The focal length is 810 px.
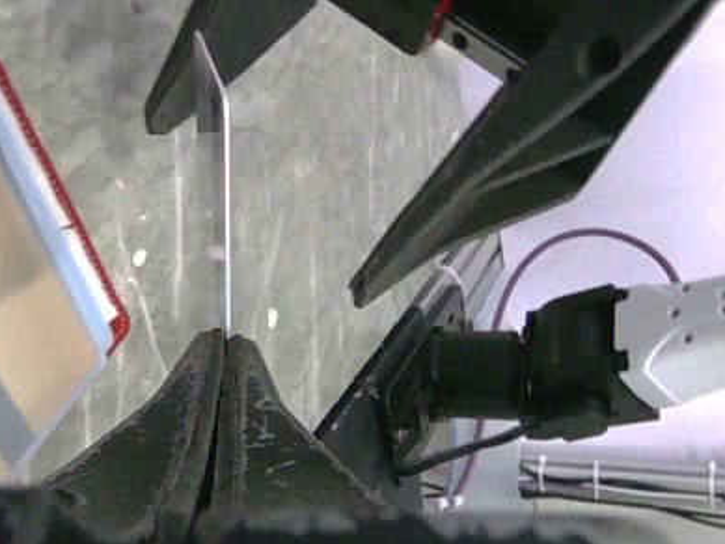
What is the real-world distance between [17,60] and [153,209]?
0.268 ft

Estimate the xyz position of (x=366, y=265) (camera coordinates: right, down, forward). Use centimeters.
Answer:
(0.0, -0.2, 20.2)

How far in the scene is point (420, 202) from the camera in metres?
0.195

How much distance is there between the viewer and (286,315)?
0.404 m

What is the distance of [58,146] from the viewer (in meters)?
0.255

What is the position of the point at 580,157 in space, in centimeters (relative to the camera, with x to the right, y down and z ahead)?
(5.9, -3.2, 23.0)

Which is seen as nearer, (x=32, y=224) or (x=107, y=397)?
(x=32, y=224)

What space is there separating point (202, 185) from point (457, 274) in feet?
1.288

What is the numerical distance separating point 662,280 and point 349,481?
0.774 m

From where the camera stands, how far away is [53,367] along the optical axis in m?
0.233

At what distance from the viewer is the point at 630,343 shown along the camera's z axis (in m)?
0.501

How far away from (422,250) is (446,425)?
1.392 feet

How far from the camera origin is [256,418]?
100mm

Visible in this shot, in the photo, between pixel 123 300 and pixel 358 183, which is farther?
pixel 358 183

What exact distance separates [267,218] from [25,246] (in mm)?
172

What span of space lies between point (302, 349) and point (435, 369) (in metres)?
0.172

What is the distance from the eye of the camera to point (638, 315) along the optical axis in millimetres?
507

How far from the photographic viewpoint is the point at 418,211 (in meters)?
0.195

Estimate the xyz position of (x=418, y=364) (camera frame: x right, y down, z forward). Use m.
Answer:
(0.036, 0.063, 0.561)

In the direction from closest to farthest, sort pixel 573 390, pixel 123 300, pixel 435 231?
1. pixel 435 231
2. pixel 123 300
3. pixel 573 390

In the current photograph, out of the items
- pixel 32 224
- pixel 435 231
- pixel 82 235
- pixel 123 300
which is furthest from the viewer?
pixel 123 300

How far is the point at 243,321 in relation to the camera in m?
0.364

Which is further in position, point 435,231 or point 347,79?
point 347,79
